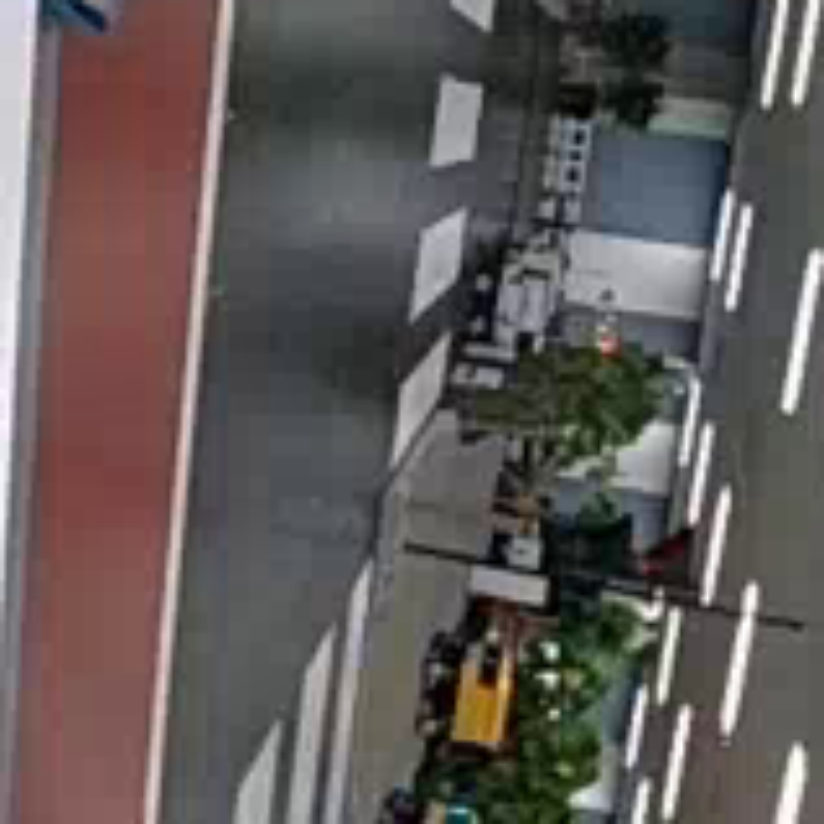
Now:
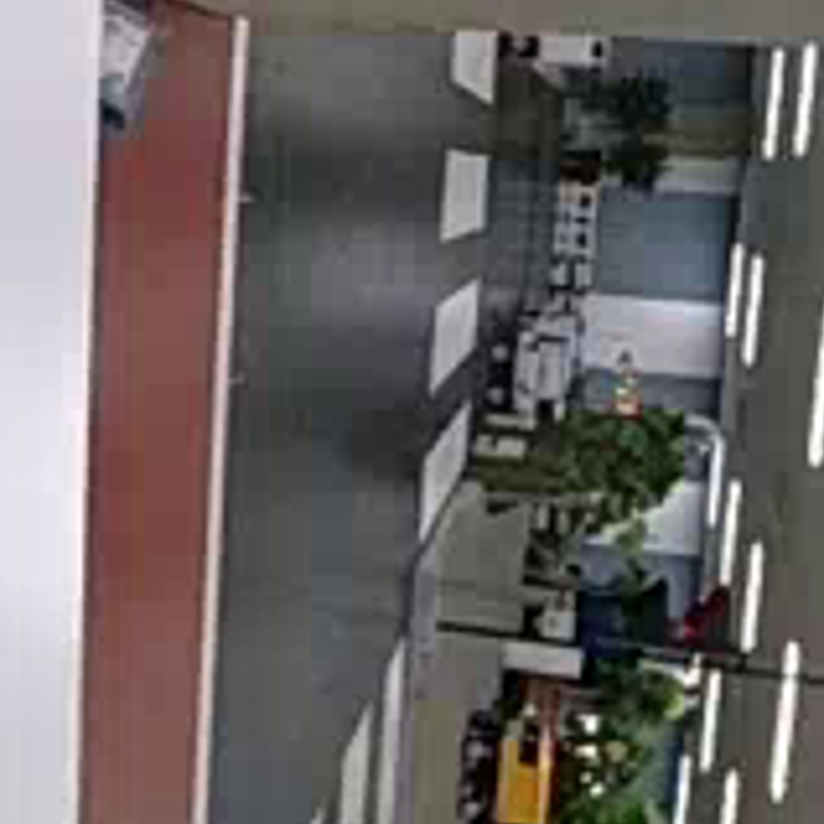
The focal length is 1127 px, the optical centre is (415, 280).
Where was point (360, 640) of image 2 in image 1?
[326, 561]
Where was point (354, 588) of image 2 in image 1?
[322, 510]
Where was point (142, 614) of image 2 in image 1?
[109, 519]
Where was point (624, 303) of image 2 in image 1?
[610, 240]
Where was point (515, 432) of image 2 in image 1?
[494, 363]
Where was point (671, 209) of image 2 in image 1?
[664, 150]
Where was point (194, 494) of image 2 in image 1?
[166, 405]
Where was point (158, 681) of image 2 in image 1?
[122, 585]
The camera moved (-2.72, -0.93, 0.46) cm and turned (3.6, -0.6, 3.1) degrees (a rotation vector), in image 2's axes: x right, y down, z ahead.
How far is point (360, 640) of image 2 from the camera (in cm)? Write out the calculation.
Same point in image 1: (326, 561)
Lens distortion: small
Corrected for the turn = (326, 561) rotated by (-3.6, 0.6, -3.1) degrees = (354, 641)
Disparity in x = 354 - 360 = -6 px, too small to triangulate
Depth by eye ≈ 537.8 cm
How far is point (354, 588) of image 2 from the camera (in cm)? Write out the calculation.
Same point in image 1: (322, 510)
Lens distortion: small
Corrected for the turn = (322, 510) rotated by (-3.6, 0.6, -3.1) degrees = (347, 589)
Disparity in x = 347 - 354 = -7 px, too small to triangulate
Depth by eye ≈ 512.5 cm
